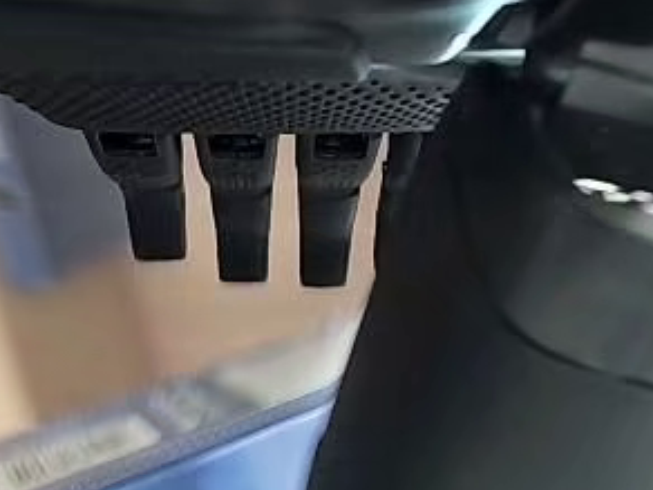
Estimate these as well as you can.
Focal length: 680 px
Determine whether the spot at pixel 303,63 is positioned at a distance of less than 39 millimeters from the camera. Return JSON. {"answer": false}
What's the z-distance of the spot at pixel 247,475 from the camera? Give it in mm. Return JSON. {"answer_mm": 123}
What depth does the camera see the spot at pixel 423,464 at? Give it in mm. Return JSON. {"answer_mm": 74}
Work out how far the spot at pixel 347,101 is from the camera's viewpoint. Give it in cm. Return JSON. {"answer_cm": 9.4}
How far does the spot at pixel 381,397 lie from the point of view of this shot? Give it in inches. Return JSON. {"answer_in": 3.0}
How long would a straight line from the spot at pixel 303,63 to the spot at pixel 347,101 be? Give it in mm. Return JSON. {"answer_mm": 25}
